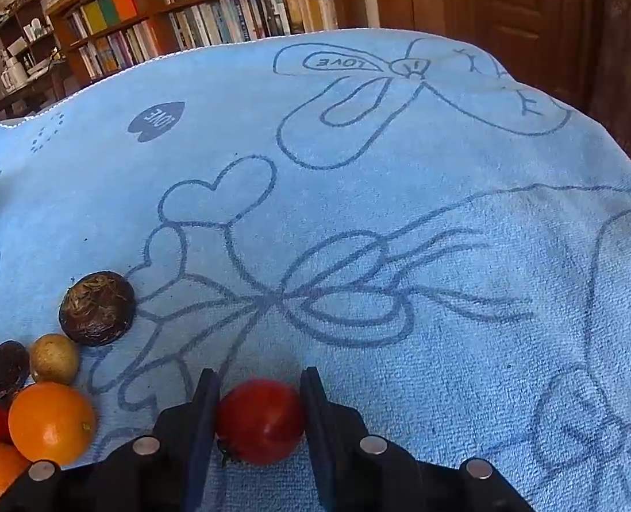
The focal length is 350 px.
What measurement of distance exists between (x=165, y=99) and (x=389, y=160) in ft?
0.88

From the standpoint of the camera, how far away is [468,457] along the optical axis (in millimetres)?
101

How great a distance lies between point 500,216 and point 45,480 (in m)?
0.21

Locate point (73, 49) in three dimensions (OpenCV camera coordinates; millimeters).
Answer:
(-1309, -1260, 1431)

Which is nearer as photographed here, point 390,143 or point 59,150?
point 390,143

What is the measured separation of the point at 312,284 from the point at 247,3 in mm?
1328

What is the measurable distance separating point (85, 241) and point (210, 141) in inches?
4.71

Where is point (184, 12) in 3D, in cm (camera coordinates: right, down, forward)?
(-48.9, -104.0, 114.8)

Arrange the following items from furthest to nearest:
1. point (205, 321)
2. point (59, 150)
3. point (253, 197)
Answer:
1. point (59, 150)
2. point (253, 197)
3. point (205, 321)

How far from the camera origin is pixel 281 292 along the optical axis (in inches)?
6.19

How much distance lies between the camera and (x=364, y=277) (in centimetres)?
15.9

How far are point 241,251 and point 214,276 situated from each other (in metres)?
0.02

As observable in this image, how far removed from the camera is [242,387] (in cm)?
10.7

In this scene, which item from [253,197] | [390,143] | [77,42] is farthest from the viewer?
[77,42]

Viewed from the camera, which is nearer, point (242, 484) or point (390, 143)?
point (242, 484)

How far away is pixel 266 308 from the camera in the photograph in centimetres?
15.2

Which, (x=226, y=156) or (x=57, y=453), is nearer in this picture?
(x=57, y=453)

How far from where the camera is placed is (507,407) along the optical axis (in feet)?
0.36

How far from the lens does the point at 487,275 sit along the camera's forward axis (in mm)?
151

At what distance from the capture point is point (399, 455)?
0.07 metres

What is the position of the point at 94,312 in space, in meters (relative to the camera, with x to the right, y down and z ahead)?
(-0.100, 0.024, 0.137)

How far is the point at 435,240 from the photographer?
0.552 feet

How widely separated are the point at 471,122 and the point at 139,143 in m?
0.28
